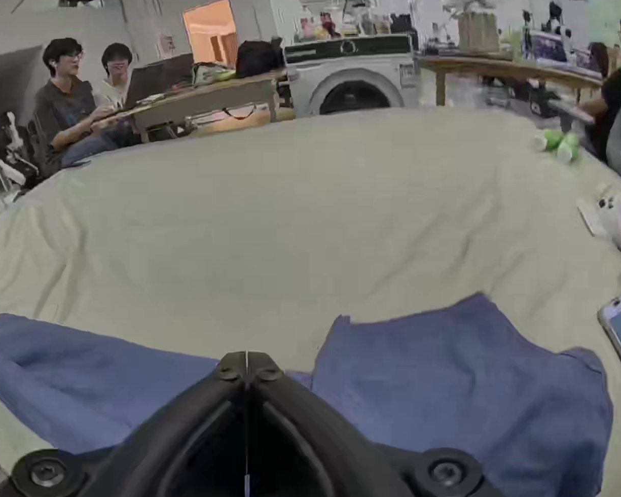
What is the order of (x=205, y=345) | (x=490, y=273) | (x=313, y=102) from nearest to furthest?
1. (x=205, y=345)
2. (x=490, y=273)
3. (x=313, y=102)

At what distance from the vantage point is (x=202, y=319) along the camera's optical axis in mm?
265

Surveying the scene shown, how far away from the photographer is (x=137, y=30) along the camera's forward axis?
3.992 m

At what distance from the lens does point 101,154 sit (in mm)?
1087

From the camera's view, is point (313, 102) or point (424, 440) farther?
point (313, 102)

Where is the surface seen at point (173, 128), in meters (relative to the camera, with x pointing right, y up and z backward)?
(-0.853, 0.772, -1.583)

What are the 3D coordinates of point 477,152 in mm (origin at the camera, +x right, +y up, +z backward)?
(370, 192, -545)

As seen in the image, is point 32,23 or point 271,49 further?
point 32,23

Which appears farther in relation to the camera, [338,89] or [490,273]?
[338,89]

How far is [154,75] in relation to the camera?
113.1cm

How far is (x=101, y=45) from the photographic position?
354.3 cm

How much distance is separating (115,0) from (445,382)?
286.25 inches

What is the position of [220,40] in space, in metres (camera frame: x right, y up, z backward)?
(-1.683, 4.425, -4.840)

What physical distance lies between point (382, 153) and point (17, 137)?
11.811 feet

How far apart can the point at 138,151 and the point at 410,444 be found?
121.7 cm

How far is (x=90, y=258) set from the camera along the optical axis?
362 millimetres

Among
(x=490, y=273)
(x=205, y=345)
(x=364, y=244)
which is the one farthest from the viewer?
(x=364, y=244)

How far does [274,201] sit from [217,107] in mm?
1035

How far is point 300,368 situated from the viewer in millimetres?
220

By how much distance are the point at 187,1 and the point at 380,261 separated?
6919 millimetres

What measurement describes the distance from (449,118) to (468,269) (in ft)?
2.308

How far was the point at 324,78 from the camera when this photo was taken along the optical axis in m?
1.157

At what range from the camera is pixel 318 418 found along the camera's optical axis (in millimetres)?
74
